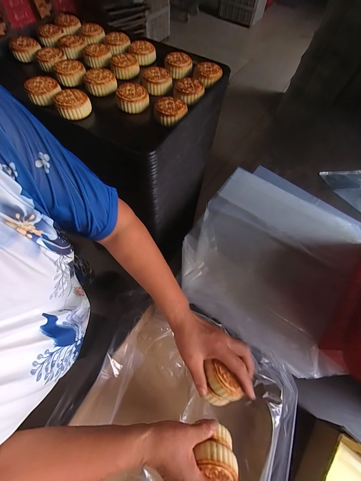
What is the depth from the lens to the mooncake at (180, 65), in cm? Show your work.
Opposite edges: (178, 51), (178, 79)
Actual size parallel to the image plane ≈ 8.0 cm
Apparent size = 79 - 51 = 28 px
Focal length ≈ 190 px
Distance from the camera = focal length · actual size / apparent size = 190 · 8.0 / 28 = 54.3 cm
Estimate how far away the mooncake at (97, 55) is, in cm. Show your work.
Opposite edges: (83, 55), (112, 55)
Actual size parallel to the image plane ≈ 8.1 cm
Apparent size = 112 - 83 = 29 px
Distance from the camera = focal length · actual size / apparent size = 190 · 8.1 / 29 = 53.1 cm
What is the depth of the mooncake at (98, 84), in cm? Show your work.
Opposite edges: (84, 82), (117, 82)
Actual size parallel to the image plane ≈ 8.2 cm
Apparent size = 117 - 84 = 33 px
Distance from the camera = focal length · actual size / apparent size = 190 · 8.2 / 33 = 47.2 cm
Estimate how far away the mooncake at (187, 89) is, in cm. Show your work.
Opposite edges: (176, 81), (200, 97)
Actual size parallel to the image plane ≈ 7.2 cm
Apparent size = √((200 - 176)² + (97 - 81)²) = 29 px
Distance from the camera = focal length · actual size / apparent size = 190 · 7.2 / 29 = 47.2 cm
